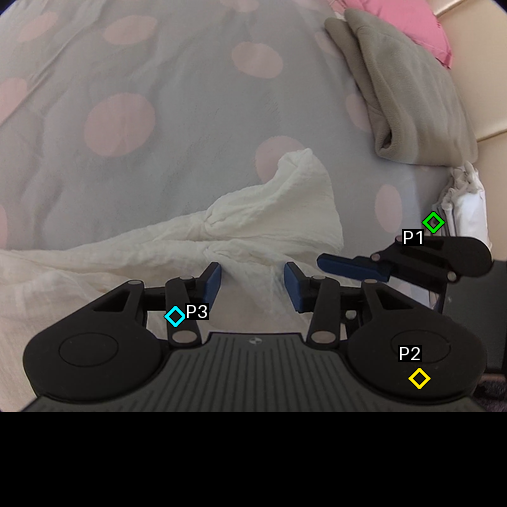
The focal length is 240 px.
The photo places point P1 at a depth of 327 millimetres.
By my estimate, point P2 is 37 millimetres from the camera.
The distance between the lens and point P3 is 71 millimetres.
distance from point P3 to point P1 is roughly 424 millimetres
